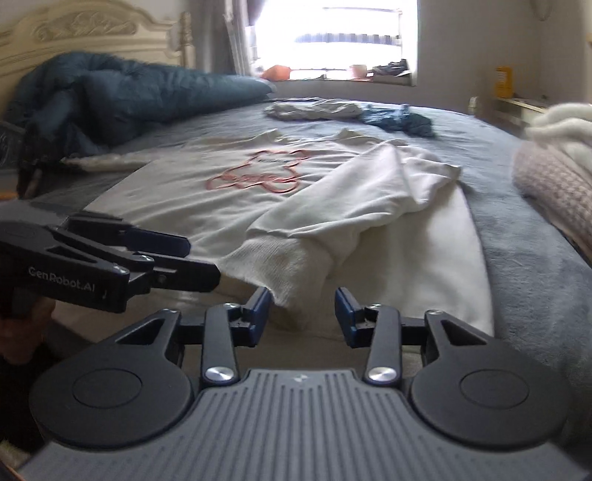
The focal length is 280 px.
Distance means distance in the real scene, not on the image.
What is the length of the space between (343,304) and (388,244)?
4.98 inches

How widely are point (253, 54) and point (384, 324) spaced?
9.640ft

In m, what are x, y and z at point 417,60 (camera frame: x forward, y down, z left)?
(1.805, -1.386, -0.950)

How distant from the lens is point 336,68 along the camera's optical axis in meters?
2.624

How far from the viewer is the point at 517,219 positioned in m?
0.259

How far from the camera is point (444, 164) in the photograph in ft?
1.162

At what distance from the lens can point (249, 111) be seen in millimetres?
1127

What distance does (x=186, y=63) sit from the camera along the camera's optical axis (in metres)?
1.653

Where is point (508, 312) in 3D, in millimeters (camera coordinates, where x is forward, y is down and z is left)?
(153, 60, -151)

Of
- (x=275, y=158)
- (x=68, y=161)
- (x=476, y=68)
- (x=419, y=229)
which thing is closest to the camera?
(x=419, y=229)

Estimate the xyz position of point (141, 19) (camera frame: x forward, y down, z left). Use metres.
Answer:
(1.117, -1.309, 0.997)

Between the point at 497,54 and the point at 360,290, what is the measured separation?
2.561m

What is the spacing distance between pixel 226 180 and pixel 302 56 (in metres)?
2.921

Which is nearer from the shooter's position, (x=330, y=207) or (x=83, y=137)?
(x=330, y=207)

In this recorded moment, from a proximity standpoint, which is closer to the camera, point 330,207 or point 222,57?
point 330,207

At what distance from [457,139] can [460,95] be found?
5.575 feet

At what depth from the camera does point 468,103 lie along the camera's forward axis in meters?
1.811

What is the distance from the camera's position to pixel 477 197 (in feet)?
1.045

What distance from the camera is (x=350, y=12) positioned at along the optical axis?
2.277 meters

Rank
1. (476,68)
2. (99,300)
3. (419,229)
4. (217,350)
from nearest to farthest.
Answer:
(217,350)
(99,300)
(419,229)
(476,68)

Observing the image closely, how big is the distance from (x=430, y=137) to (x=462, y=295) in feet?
2.021

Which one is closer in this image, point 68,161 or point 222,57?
point 68,161

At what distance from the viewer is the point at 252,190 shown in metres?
0.337
